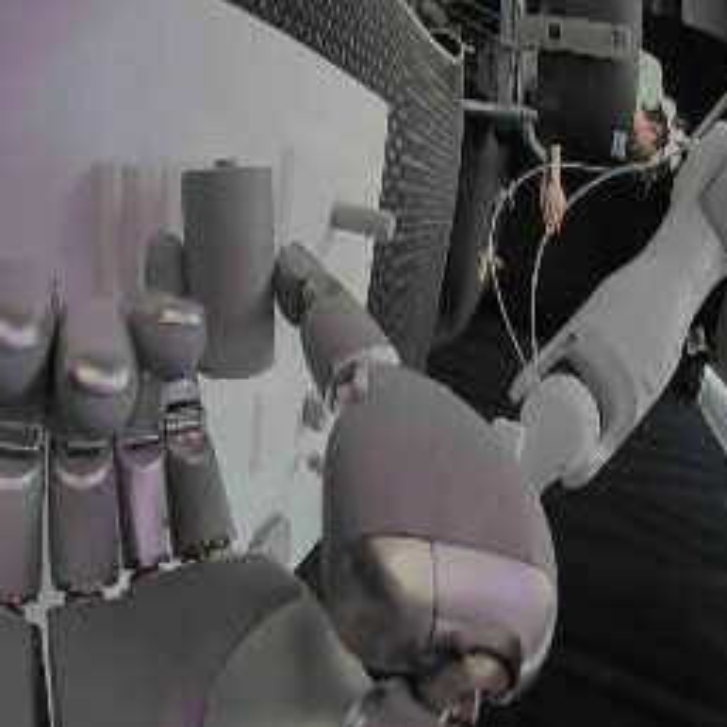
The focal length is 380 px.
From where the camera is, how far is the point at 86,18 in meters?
0.080

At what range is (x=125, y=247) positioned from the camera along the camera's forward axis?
0.116m

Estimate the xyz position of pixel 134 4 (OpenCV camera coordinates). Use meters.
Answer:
(-0.074, -0.106, 0.094)

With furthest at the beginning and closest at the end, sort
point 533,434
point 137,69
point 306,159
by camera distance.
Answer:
point 533,434, point 306,159, point 137,69

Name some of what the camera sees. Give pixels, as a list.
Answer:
- upright grey peg (227,258)

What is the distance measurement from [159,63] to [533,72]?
1.267 metres

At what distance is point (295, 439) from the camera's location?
29.4 centimetres

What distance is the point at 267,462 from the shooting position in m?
0.263

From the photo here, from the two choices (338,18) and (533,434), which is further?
(533,434)

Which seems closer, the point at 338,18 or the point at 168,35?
the point at 168,35

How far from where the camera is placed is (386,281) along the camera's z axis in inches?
16.02

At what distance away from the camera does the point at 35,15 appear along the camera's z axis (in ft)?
0.211

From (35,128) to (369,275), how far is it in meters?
0.296

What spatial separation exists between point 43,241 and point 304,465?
0.854ft

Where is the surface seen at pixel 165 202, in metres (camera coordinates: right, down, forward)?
(-0.076, -0.052, 0.129)

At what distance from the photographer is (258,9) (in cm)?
15.4

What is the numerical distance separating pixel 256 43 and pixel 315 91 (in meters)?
0.058

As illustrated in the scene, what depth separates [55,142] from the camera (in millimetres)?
84
